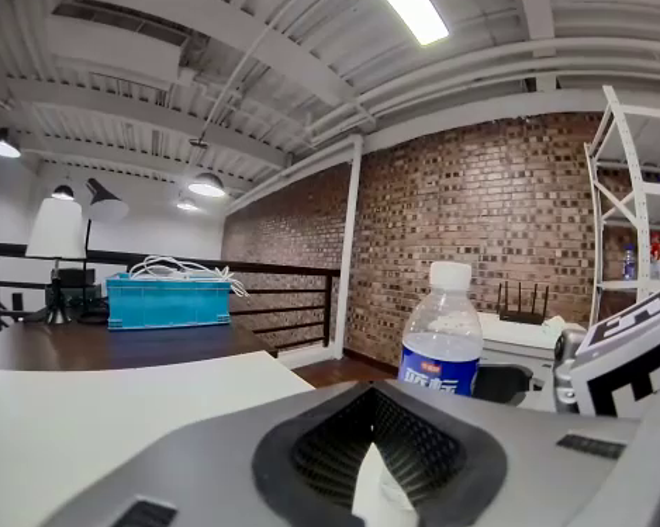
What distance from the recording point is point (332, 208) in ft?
8.211

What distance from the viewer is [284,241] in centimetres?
316.2

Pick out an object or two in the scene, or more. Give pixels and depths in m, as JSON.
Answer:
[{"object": "bottle", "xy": [442, 346], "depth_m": 0.121}]

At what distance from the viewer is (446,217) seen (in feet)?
5.071

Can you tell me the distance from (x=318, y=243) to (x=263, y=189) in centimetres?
200.6

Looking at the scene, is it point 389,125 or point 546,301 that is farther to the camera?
point 389,125

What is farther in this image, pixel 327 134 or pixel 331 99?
pixel 327 134

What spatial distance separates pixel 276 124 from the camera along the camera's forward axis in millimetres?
2579

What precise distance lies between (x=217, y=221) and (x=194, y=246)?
74.2 cm

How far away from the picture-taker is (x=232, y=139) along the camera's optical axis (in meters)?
2.754

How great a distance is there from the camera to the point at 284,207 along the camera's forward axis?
328.5cm

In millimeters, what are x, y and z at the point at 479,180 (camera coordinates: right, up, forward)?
(1134, 672, 1366)

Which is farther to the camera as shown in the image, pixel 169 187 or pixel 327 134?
pixel 169 187

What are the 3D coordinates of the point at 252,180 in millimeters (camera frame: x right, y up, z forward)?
(-1706, 1815, 4478)

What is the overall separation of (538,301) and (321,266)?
2.128 meters

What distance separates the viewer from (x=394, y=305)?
70.24 inches

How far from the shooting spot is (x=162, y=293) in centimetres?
55.6

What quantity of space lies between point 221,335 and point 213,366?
0.699ft
